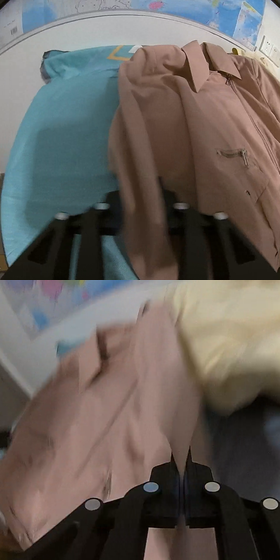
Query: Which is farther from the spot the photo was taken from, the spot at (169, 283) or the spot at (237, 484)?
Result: spot at (169, 283)
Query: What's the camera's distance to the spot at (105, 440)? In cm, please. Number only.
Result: 28.5
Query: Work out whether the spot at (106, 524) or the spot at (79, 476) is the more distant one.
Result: spot at (79, 476)
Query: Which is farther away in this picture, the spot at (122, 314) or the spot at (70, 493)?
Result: spot at (122, 314)
